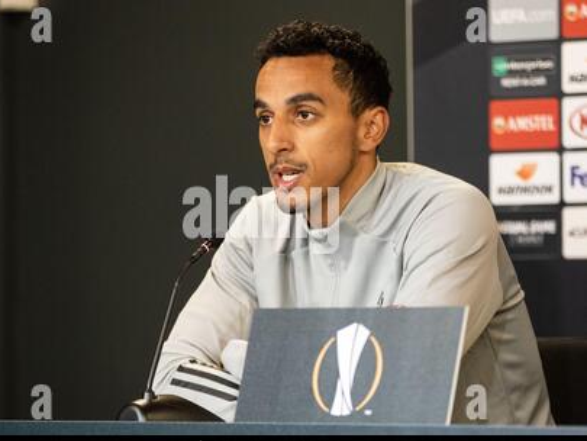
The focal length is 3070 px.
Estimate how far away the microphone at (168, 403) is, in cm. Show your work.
Opposite edges: (205, 239), (202, 421)
Actual span across the line of sight ≈ 20.3 cm
Span in pixels = √((205 - 202)² + (421 - 239)²) = 182 px
Distance = focal length · actual span / span in pixels = 3070 · 20.3 / 182 = 342.4 cm
